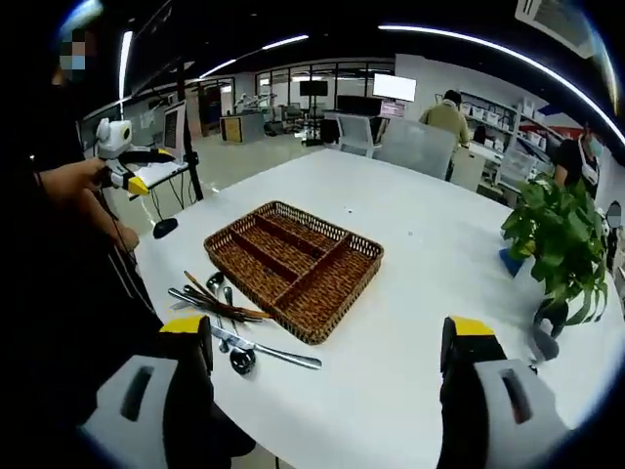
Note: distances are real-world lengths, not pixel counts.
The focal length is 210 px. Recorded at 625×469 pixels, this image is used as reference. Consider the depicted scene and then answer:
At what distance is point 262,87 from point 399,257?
7.557 m

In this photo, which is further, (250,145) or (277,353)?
(250,145)

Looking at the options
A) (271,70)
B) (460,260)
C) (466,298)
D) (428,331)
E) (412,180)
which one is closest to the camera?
(428,331)

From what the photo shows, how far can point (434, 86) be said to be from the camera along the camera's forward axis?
334.3 centimetres

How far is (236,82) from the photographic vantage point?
5.151m

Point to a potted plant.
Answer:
[562, 234]

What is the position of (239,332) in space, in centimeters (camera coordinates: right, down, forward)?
(-15.4, 19.1, 31.9)

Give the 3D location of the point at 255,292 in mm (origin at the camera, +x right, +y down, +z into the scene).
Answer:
(-122, 114, 340)

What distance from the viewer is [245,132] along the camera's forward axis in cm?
455.0

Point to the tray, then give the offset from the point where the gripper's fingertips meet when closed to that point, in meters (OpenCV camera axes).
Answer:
(246, 227), offset (-0.223, -0.059, 0.411)

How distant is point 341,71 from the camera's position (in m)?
4.724

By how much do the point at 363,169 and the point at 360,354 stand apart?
33.47 inches

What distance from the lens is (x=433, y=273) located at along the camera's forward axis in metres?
0.445

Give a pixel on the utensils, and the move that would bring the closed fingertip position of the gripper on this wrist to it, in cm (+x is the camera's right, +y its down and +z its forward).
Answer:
[220,306], offset (-21.0, 9.4, 21.2)

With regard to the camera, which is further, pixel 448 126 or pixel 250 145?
pixel 250 145

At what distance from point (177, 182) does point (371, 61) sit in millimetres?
5583

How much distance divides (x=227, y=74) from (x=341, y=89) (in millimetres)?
3868

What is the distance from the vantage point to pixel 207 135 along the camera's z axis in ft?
17.529

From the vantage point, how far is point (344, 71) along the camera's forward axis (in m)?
4.697

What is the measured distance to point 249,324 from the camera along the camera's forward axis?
1.099ft
